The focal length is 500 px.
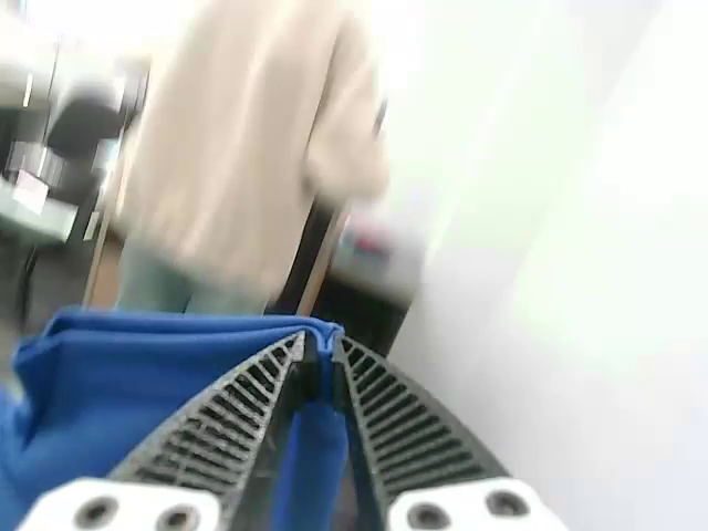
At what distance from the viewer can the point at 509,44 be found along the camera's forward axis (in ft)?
4.923

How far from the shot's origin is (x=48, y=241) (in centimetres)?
202.5

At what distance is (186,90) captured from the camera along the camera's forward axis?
3.085ft

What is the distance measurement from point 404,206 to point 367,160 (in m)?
0.826

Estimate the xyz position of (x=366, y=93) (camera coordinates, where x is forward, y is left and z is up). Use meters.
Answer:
(0.980, -0.006, 0.338)

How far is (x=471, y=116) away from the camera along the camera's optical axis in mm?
1610

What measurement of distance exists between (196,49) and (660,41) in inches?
36.11

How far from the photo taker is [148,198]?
99.7 centimetres

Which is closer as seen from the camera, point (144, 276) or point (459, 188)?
point (144, 276)

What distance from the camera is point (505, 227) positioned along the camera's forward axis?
141.6 cm

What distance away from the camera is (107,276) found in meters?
1.339

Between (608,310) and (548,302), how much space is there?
0.647 ft

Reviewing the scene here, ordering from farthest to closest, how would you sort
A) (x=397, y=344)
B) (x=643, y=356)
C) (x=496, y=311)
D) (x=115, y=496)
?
(x=397, y=344), (x=496, y=311), (x=643, y=356), (x=115, y=496)

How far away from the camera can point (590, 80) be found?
1212 millimetres

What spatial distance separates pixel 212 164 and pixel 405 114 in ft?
3.126

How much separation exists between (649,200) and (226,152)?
0.794m

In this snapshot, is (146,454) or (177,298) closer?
(146,454)

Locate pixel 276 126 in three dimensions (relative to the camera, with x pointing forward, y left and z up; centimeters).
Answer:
(95.1, 16.7, 26.5)

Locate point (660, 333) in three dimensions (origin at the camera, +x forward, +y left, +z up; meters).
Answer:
(0.799, -0.475, -0.108)

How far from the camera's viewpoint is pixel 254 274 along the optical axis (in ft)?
3.439

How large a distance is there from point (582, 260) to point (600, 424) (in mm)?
345

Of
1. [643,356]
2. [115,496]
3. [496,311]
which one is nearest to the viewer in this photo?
[115,496]

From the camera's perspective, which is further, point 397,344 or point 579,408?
point 397,344
